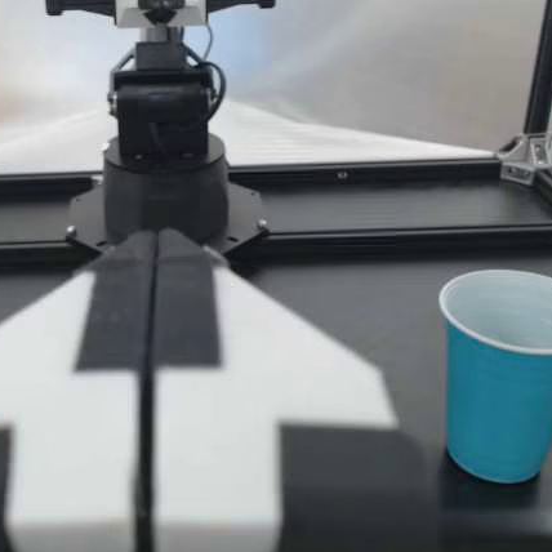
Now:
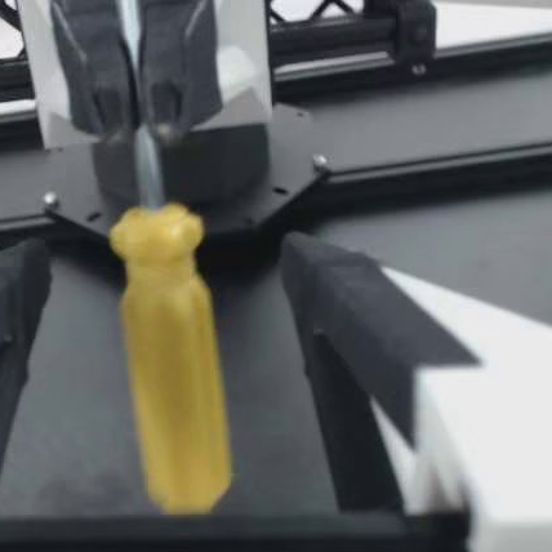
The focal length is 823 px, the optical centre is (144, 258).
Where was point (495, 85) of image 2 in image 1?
[396, 191]
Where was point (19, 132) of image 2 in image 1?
[44, 188]
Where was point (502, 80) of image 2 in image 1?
[401, 188]
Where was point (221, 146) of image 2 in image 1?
[194, 203]
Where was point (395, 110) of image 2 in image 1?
[322, 200]
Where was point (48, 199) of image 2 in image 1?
[69, 229]
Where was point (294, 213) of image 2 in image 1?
[241, 257]
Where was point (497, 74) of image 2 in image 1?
[398, 184]
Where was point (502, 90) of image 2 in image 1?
[399, 195]
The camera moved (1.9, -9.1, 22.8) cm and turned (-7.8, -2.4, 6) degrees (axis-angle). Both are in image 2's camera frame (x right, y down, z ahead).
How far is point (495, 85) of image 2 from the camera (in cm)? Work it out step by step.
Same point in image 1: (396, 191)
Lens distortion: small
Corrected for the turn = (396, 191) rotated by (7.8, 2.4, -6) degrees = (426, 46)
Parallax in x = 426 - 495 = -69 px
Pixels from centre = 426 - 144 = 282 px
Depth = (focal length × move right - pixels from centre × move ahead) / parallax = (823 × 1.9 - 282 × 22.8) / (-69) = (1563.7 - 6429.6) / (-69) = -4865.9 / (-69) = 70.5 cm
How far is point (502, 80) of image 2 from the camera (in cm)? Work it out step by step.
Same point in image 1: (401, 188)
Lens distortion: small
Corrected for the turn = (401, 188) rotated by (7.8, 2.4, -6) degrees = (431, 42)
Parallax in x = 431 - 502 = -71 px
Pixels from centre = 431 - 144 = 287 px
Depth = (focal length × move right - pixels from centre × move ahead) / parallax = (823 × 1.9 - 287 × 22.8) / (-71) = (1563.7 - 6543.6) / (-71) = -4979.9 / (-71) = 70.1 cm
